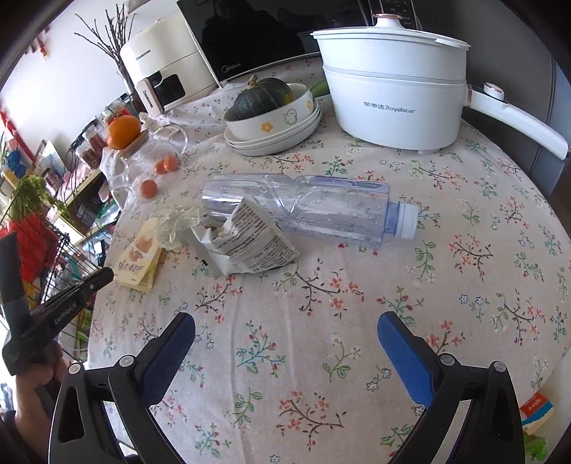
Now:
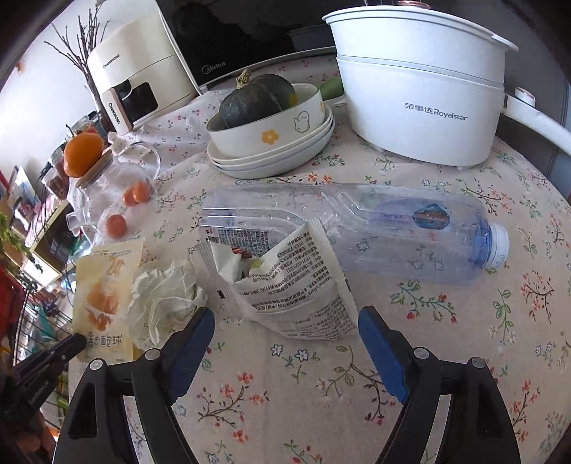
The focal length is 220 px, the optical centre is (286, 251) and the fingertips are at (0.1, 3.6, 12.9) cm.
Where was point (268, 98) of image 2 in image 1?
[268, 99]
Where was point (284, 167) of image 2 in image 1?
[278, 148]
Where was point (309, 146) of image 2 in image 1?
[296, 134]
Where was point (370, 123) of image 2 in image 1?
[343, 117]
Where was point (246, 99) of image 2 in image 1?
[251, 100]
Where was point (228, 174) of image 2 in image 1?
[239, 152]
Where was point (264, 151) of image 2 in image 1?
[263, 137]
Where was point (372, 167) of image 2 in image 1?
[341, 150]
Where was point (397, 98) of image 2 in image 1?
[358, 99]
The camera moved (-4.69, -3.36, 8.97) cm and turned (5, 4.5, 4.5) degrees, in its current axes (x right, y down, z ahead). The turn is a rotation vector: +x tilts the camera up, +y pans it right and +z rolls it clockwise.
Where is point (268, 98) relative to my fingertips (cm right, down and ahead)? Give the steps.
In image 1: (268, 99)
Lens distortion: too large to triangulate
Estimated depth ≈ 19.7 cm
Right of the camera ≈ -2.0 cm
Down from the camera ≈ -16.6 cm
Offset = (right, down, depth) - fingertips = (-2.0, -16.6, 19.7) - (0.1, 3.6, 12.9) = (-2.1, -20.2, 6.8) cm
Between the fingers? no
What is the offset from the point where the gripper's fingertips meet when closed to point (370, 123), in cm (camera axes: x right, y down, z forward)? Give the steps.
In image 1: (343, 117)
Lens distortion: too large to triangulate
Estimated depth ≈ 20.7 cm
Right of the camera ≈ 9.5 cm
Down from the camera ≈ -14.5 cm
Offset = (right, down, depth) - fingertips = (9.5, -14.5, 20.7) - (0.1, 3.6, 12.9) = (9.4, -18.1, 7.8) cm
Between the fingers? no
